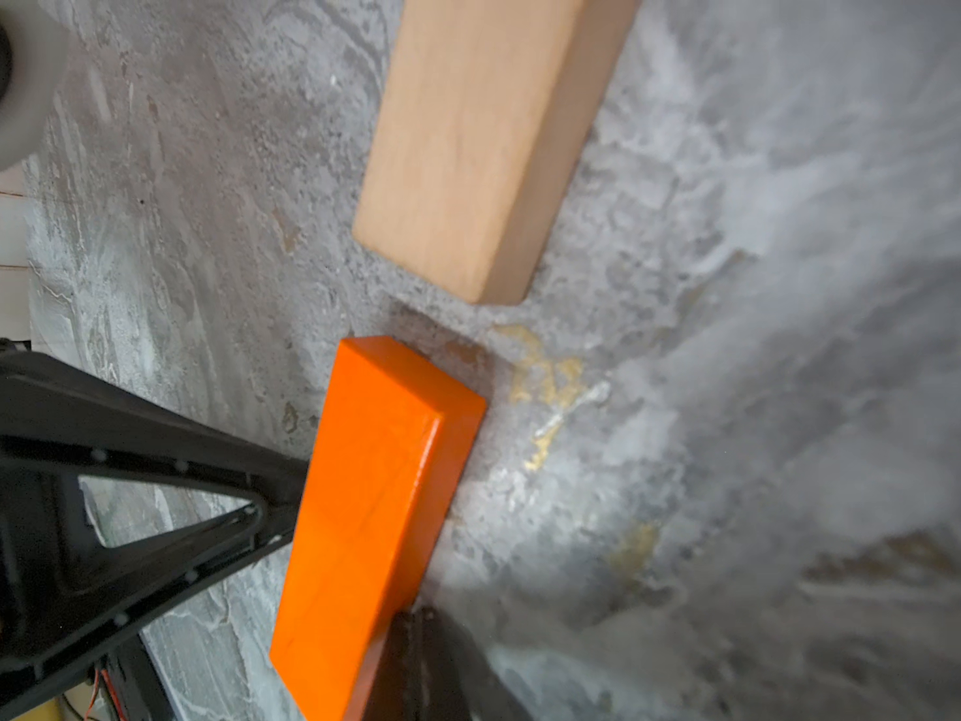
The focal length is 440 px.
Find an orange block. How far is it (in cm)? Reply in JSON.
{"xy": [401, 417], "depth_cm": 7.4}
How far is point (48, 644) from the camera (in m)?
0.080
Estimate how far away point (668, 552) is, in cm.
6.3
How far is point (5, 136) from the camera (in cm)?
8.1
